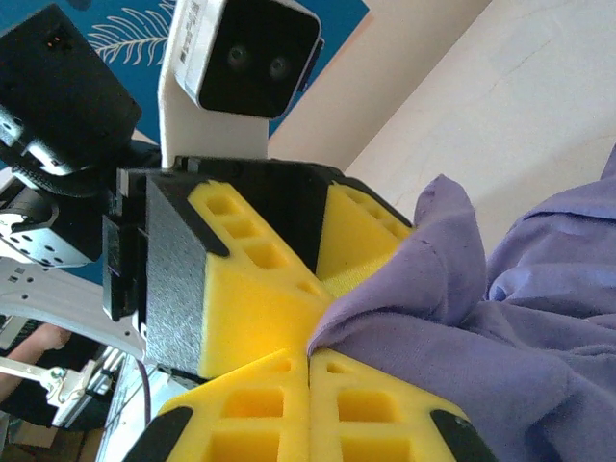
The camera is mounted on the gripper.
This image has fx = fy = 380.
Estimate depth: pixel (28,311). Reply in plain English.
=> 0.388 m.
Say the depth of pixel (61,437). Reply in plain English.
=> Approximately 2.617 m.
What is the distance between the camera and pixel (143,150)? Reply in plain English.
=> 0.202 m from the camera.
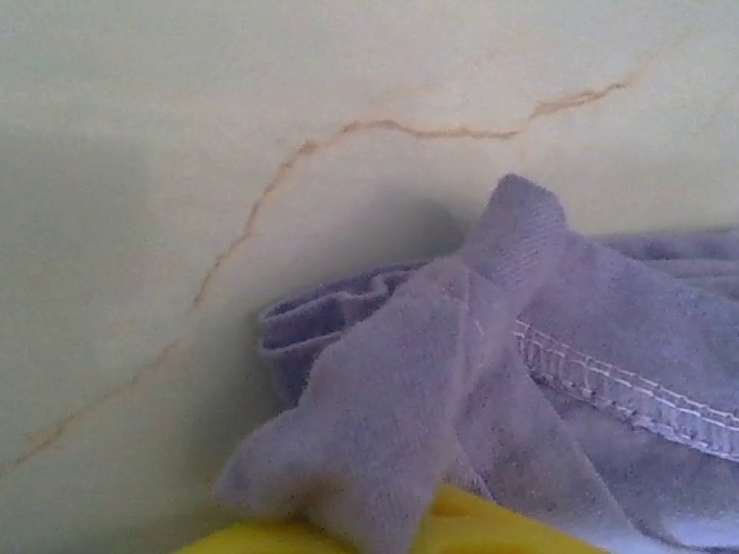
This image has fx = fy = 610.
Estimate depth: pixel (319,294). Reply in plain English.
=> 0.087 m.
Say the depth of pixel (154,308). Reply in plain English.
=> Approximately 0.076 m.
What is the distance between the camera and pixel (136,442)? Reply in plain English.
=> 0.076 m from the camera.
